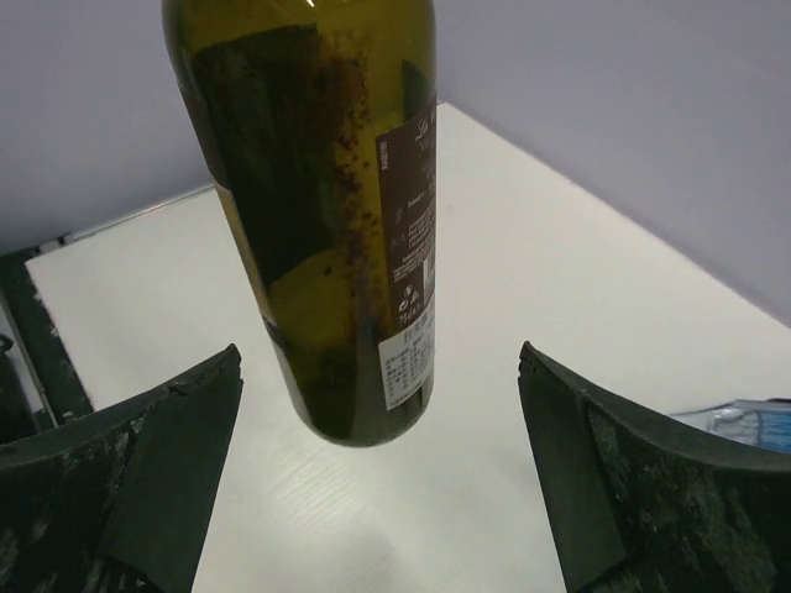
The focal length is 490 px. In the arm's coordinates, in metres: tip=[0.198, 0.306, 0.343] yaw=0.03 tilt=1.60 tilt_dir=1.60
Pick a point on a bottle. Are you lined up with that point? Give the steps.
Bottle: at (309, 95)
Where the gripper would land if it went straight down: (366, 589)
Offset right in the picture ≈ -0.017 m
Offset up in the picture ≈ 0.019 m
Picture right, in the arm's axes = (cos(yaw), sin(yaw)) = (cos(0.03), sin(0.03)) = (1.000, 0.030)
Picture up, in the arm's axes = (-sin(yaw), cos(yaw)) = (-0.030, 1.000)
Move = offset right × picture right + offset up × picture up = -0.017 × (1.000, 0.030) + 0.019 × (-0.030, 1.000) = (-0.018, 0.018) m
Goal = tip + move = (0.198, 0.306) + (-0.018, 0.018) = (0.180, 0.324) m
Distance to move = √((-0.018)² + 0.018²) = 0.025 m
Lined up (within 0.02 m)? 0.025 ≥ 0.02, so no
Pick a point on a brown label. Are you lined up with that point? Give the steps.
Brown label: at (408, 147)
Where the gripper would land if it went straight down: (366, 589)
Offset right in the picture ≈ 0.005 m
Offset up in the picture ≈ 0.026 m
Picture right, in the arm's axes = (cos(yaw), sin(yaw)) = (cos(0.03), sin(0.03)) = (1.000, 0.030)
Picture up, in the arm's axes = (-sin(yaw), cos(yaw)) = (-0.030, 1.000)
Move = offset right × picture right + offset up × picture up = 0.005 × (1.000, 0.030) + 0.026 × (-0.030, 1.000) = (0.004, 0.026) m
Goal = tip + move = (0.198, 0.306) + (0.004, 0.026) = (0.202, 0.332) m
Distance to move = √(0.004² + 0.026²) = 0.026 m
Lined up (within 0.02 m)? 0.026 ≥ 0.02, so no
